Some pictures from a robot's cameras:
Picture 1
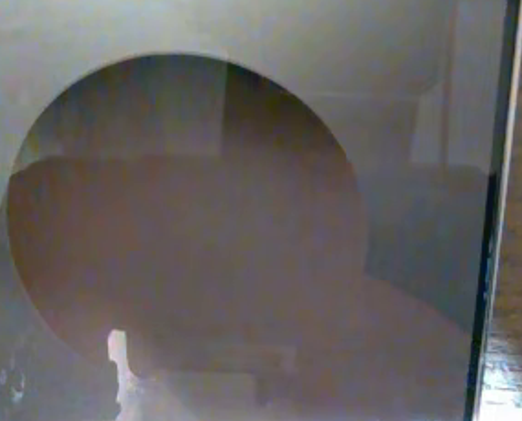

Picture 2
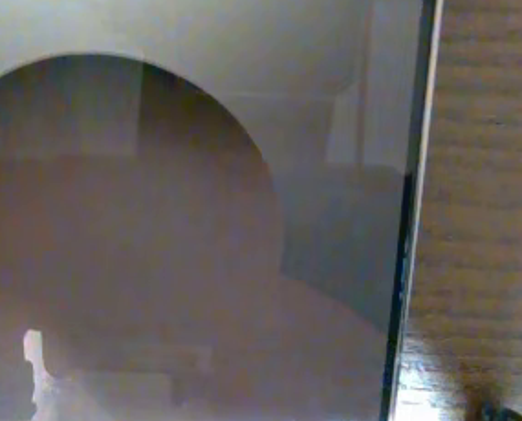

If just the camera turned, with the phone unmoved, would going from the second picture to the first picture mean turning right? No.
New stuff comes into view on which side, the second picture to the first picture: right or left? Left.
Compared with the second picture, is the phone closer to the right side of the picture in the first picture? Yes.
